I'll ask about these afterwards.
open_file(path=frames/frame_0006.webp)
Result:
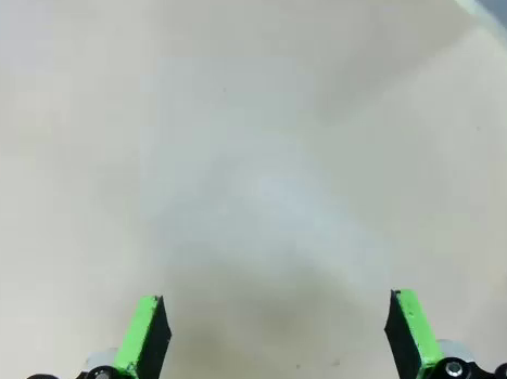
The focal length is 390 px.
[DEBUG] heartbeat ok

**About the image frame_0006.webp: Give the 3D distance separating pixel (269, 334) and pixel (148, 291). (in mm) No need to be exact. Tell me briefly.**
approx 82 mm

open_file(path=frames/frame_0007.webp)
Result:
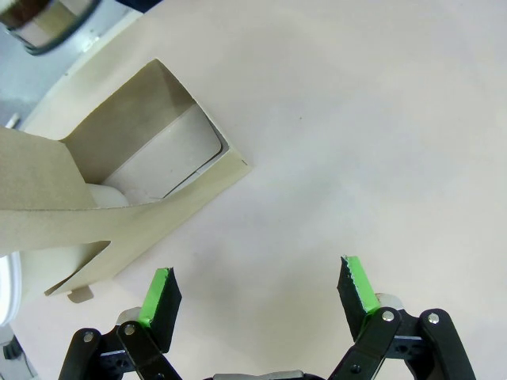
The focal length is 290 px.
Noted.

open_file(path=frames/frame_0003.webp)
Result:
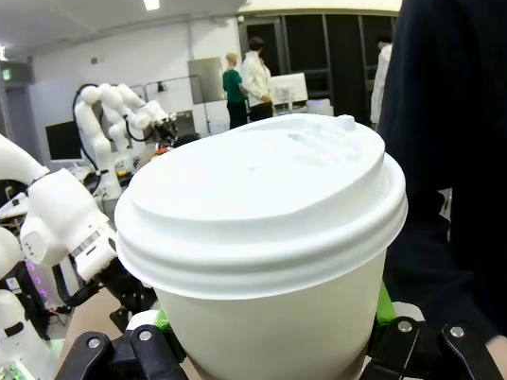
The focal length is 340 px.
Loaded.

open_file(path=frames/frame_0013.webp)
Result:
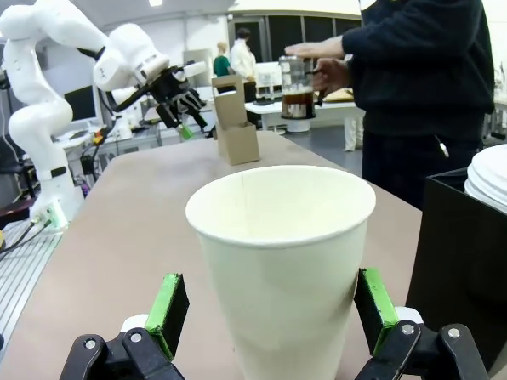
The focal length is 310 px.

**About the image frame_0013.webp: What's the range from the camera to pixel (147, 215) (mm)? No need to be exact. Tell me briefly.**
552 mm from the camera.

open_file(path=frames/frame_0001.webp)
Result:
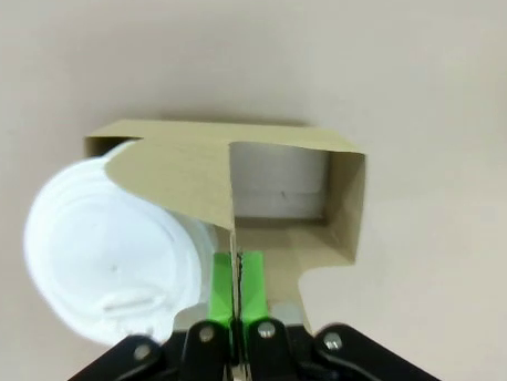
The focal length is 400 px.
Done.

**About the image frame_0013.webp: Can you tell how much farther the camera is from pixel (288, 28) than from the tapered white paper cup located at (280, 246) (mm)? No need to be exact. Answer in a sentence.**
Pixel (288, 28) is 6146 mm farther back.

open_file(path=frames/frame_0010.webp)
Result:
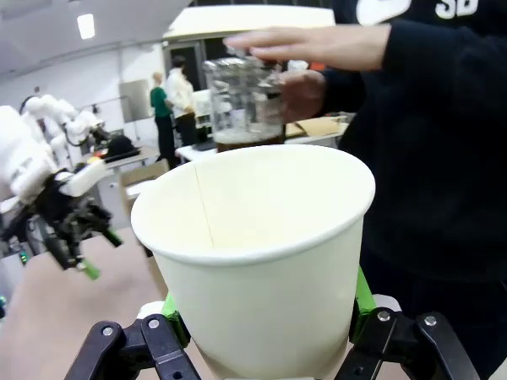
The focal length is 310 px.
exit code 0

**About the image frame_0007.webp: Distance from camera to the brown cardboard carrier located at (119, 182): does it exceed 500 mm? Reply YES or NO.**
NO

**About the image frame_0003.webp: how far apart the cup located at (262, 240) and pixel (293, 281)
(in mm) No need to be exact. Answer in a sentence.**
They're about 11 mm apart.

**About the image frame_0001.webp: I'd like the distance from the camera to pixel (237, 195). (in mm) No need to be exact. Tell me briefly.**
Looks like 377 mm.

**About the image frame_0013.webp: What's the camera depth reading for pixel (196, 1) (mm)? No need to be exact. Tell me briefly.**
Roughly 4900 mm from the viewpoint.

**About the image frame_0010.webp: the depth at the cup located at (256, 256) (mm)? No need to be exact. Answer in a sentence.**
It's about 68 mm away.

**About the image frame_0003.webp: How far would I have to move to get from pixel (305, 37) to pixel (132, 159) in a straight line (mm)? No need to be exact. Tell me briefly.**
4688 mm or so.

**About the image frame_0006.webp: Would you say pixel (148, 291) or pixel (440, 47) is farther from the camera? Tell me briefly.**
Farther: pixel (440, 47)

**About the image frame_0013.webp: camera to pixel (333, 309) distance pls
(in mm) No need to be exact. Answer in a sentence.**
The camera is 126 mm from pixel (333, 309).

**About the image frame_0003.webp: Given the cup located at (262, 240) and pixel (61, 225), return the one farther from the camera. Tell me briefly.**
Pixel (61, 225).

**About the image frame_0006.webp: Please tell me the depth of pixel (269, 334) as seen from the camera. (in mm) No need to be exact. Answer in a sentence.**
Its depth is about 243 mm.

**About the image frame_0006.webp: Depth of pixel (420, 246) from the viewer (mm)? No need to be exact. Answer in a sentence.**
I'd estimate 263 mm.

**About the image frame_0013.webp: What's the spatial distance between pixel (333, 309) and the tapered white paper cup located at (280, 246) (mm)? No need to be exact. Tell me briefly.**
Best guess: 49 mm.

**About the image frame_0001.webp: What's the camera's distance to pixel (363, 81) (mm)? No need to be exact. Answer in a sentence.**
Pixel (363, 81) sits about 362 mm away.

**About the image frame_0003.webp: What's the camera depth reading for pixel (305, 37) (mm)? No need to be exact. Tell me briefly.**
Approximately 6115 mm.

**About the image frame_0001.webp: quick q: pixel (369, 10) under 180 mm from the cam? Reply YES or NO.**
NO

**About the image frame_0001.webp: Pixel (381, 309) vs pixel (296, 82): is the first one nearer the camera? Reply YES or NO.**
NO

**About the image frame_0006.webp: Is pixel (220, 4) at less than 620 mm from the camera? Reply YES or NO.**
YES

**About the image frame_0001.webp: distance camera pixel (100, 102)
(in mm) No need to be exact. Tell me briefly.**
Roughly 344 mm from the viewpoint.

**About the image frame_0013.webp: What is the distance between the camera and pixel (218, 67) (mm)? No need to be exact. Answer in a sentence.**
Pixel (218, 67) sits about 4718 mm away.

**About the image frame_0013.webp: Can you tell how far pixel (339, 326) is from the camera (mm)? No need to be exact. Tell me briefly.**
135 mm from the camera.

